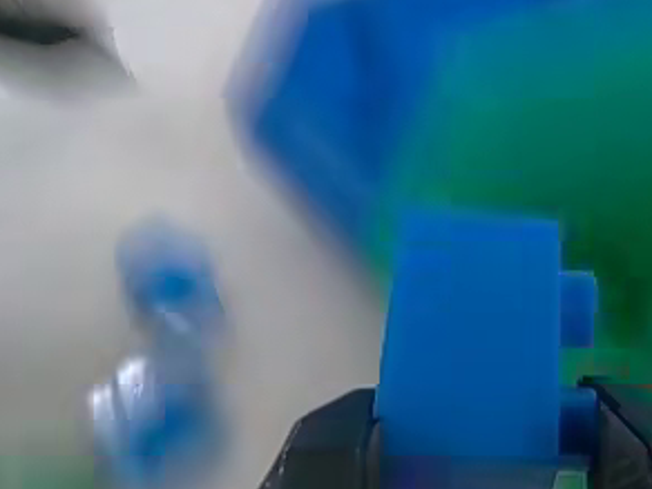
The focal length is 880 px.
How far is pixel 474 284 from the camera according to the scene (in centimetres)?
9.9

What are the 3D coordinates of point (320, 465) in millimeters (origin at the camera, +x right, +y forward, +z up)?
(0, 75, -19)

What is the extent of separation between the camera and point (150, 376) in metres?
0.287

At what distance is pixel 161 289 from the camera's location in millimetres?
309

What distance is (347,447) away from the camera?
0.078 metres

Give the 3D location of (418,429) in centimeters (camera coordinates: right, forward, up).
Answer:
(1.0, 9.0, -1.9)

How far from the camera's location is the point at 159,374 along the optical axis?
28.8 cm

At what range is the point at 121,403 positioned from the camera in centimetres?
27.4

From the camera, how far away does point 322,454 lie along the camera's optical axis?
77 mm

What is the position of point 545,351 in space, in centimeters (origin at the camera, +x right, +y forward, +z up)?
(2.4, 9.3, -1.2)

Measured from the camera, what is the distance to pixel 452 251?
10.1cm

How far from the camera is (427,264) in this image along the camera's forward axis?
0.101 meters
